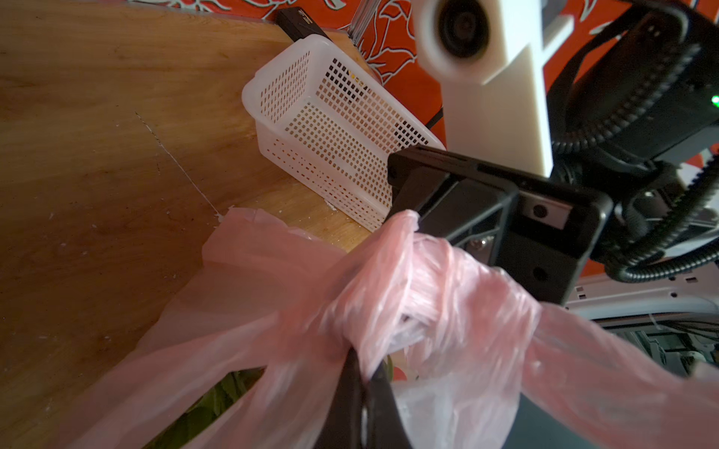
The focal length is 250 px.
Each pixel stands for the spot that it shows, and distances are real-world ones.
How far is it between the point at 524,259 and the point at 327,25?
0.824m

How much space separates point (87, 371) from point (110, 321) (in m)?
0.040

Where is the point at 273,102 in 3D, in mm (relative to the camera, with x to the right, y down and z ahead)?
(-143, -170, 398)

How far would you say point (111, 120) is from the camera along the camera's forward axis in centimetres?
31.8

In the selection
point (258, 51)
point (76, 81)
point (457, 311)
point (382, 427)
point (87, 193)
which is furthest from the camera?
point (258, 51)

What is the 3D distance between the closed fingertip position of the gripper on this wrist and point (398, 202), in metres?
0.064

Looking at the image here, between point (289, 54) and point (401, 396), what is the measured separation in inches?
17.70

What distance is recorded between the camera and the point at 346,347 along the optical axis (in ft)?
0.281

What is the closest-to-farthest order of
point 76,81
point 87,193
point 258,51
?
point 87,193, point 76,81, point 258,51

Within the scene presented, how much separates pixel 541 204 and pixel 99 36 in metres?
0.560

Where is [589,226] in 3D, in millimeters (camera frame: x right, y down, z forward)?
(87, 3, 97)

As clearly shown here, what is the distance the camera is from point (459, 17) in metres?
0.080

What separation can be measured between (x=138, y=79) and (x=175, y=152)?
0.118m

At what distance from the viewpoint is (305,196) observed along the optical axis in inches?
17.02

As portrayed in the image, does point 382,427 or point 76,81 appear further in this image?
point 76,81

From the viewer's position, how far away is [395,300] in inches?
3.21

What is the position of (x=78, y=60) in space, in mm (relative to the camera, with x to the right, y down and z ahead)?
(-371, -191, 326)

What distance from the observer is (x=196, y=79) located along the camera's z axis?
0.409 meters

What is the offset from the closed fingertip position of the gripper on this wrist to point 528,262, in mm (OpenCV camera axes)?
(74, -32, 18)

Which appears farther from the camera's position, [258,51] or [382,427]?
[258,51]

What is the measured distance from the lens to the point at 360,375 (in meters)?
0.077

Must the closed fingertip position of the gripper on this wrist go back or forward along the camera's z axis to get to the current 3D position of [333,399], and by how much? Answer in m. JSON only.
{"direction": "back", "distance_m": 0.025}

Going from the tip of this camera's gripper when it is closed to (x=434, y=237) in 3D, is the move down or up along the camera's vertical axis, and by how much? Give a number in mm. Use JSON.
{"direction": "up", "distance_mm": 43}

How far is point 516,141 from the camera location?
10.6 cm

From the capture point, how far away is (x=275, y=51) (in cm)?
53.9

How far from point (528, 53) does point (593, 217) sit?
0.202 feet
